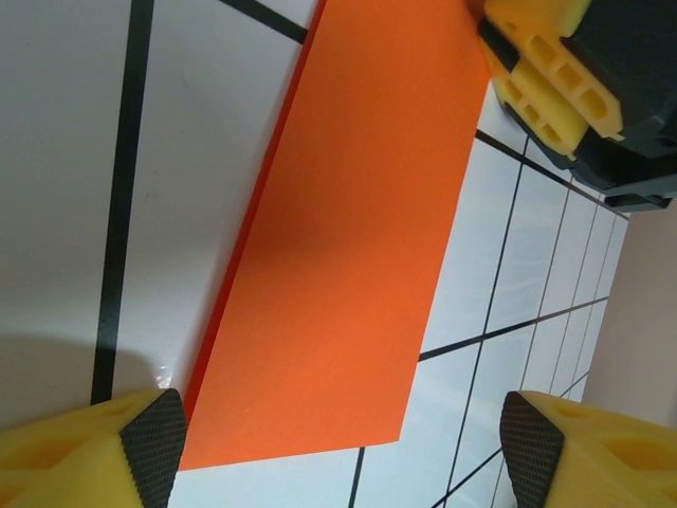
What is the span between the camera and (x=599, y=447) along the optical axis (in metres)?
0.067

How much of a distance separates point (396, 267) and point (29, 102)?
115 mm

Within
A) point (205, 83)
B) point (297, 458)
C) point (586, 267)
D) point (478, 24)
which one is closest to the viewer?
point (205, 83)

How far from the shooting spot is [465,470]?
264mm

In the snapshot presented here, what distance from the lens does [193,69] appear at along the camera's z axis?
8.5 cm

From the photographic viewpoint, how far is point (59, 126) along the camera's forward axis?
0.071 m

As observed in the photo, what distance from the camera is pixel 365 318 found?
145 millimetres

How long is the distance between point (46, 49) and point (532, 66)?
151mm

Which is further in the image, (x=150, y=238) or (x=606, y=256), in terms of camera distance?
(x=606, y=256)

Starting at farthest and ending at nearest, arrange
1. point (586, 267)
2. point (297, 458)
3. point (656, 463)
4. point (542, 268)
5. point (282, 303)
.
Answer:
1. point (586, 267)
2. point (542, 268)
3. point (297, 458)
4. point (282, 303)
5. point (656, 463)

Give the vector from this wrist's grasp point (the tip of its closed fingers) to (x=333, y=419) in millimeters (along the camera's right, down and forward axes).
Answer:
(-2, 22, 50)

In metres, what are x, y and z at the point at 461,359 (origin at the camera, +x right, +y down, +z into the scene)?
(0.066, 0.054, 0.220)

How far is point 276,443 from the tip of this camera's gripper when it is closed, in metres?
0.043

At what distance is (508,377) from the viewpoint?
0.286m

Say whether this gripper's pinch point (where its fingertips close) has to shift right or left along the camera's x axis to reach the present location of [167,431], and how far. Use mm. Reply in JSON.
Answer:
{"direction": "left", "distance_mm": 37}

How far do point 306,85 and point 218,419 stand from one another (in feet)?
0.291

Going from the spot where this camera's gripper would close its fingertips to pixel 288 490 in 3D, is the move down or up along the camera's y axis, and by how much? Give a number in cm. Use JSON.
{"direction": "down", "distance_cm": 4.3}

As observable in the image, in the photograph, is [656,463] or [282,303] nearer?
[656,463]

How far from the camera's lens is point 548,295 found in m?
0.317

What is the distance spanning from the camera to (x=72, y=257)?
0.076 m

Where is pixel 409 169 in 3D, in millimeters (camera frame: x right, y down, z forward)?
(26, -30, 146)

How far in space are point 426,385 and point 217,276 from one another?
13.1 cm

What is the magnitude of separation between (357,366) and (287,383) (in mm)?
32

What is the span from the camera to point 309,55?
0.104 m

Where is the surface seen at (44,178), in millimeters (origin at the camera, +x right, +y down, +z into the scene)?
(-50, -13, 71)

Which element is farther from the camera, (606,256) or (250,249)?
(606,256)

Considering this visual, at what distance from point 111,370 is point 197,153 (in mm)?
49
